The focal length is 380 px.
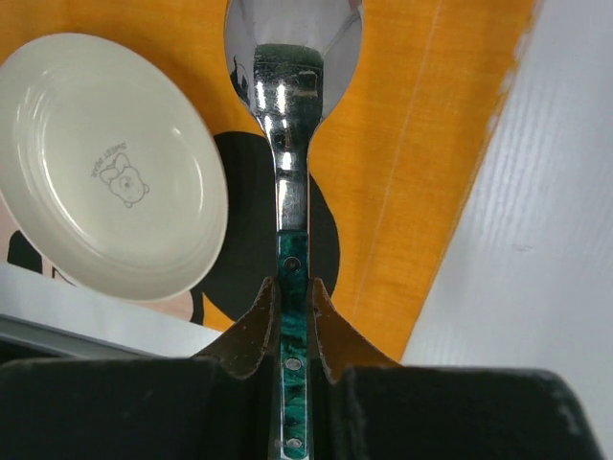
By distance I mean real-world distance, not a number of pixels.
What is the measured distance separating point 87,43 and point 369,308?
263mm

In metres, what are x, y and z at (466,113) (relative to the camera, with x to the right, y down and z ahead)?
(0.095, -0.071, 0.220)

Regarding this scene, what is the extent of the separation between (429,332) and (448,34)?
20.1 cm

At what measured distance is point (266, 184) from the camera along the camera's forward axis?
0.877 feet

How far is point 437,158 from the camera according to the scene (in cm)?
23.4

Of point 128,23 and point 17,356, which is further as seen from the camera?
point 17,356

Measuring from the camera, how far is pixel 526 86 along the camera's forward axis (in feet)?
0.687

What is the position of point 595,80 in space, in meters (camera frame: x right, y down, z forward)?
(0.156, -0.082, 0.201)

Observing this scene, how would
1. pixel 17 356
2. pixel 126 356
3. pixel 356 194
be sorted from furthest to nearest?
pixel 17 356
pixel 126 356
pixel 356 194

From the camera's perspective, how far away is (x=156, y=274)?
0.322 metres

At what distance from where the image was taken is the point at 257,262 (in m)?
0.294

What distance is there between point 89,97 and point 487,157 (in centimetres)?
27.5

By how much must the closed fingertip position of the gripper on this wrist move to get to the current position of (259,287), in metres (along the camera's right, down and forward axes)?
(-0.034, 0.023, 0.154)

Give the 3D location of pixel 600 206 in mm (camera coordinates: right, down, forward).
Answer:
(177, -16, 224)

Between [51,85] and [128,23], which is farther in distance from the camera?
[51,85]

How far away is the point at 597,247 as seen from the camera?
23.3 centimetres

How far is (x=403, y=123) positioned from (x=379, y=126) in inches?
0.58

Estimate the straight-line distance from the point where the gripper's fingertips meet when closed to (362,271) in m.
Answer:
0.135

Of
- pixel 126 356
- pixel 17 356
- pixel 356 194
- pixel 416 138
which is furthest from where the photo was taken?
pixel 17 356

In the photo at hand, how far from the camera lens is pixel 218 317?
0.326 meters

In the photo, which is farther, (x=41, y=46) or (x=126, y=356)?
(x=126, y=356)

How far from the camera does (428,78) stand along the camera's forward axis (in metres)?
0.218

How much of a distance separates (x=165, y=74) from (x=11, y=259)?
0.847 ft

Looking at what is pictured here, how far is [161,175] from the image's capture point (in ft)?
0.926

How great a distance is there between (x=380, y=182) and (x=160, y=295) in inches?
7.69

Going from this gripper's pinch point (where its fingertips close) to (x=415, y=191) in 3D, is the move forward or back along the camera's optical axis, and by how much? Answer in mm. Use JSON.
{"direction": "forward", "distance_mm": 95}

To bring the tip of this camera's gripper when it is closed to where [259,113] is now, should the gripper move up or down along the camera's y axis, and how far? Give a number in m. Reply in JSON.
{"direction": "up", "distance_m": 0.059}
